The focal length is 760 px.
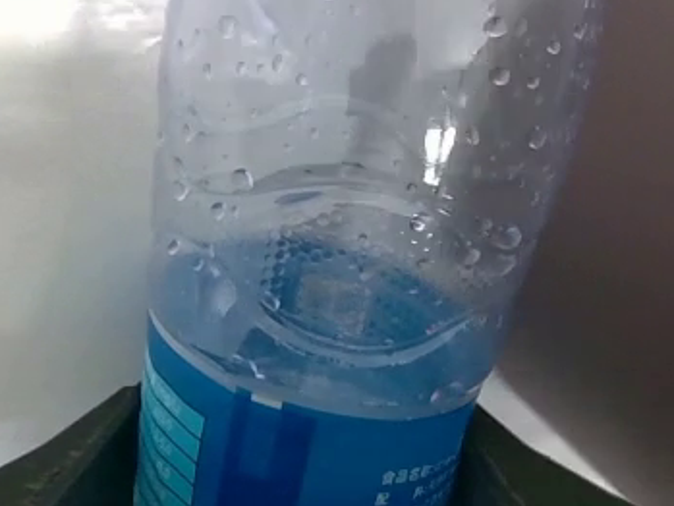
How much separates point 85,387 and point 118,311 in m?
0.018

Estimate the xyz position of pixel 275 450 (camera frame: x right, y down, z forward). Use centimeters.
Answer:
(-0.8, 2.5, 9.3)

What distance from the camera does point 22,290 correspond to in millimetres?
136

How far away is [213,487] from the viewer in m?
0.097

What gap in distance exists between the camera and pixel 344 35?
0.133 metres

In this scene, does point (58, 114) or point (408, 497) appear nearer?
point (408, 497)

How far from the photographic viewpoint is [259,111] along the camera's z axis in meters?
0.133

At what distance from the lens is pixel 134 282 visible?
145mm

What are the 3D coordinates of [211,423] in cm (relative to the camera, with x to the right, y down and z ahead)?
(-1.6, 2.2, 9.5)

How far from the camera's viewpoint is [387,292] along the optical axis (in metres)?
0.102

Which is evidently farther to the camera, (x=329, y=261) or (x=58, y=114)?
(x=58, y=114)

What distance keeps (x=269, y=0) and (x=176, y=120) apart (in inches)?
1.02

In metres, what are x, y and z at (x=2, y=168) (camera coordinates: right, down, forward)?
(-0.056, -0.014, 0.126)

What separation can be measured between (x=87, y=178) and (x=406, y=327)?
0.066 metres

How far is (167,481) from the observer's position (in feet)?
0.336

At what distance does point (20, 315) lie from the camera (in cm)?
13.7

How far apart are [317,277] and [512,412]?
0.123 metres

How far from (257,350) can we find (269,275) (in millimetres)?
11

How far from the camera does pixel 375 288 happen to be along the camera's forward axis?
0.334 feet

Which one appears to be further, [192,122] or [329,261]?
[192,122]
